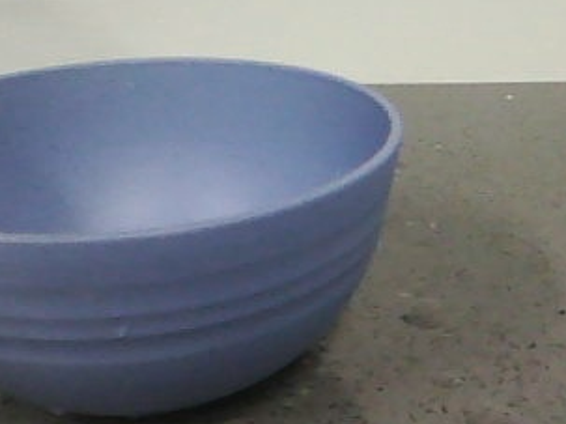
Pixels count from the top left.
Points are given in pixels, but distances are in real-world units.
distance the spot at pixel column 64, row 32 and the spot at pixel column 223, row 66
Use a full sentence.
Measured in 3D, the distance from the spot at pixel column 64, row 32 to the spot at pixel column 223, row 66 is 29.2 centimetres.

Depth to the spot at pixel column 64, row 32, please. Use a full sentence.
Along the camera's viewing axis, the spot at pixel column 64, row 32 is 57.7 centimetres out.

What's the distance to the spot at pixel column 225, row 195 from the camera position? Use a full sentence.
The spot at pixel column 225, row 195 sits 32.1 centimetres from the camera.

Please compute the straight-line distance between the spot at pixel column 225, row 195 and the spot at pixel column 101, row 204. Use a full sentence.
The estimated distance from the spot at pixel column 101, row 204 to the spot at pixel column 225, row 195 is 4.2 centimetres.

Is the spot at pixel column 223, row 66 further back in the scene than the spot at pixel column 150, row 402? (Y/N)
Y

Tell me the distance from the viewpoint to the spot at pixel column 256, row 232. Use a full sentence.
From the lens, the spot at pixel column 256, row 232 is about 19.5 centimetres away.

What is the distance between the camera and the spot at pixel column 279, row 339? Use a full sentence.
The spot at pixel column 279, row 339 is at a depth of 22.3 centimetres.

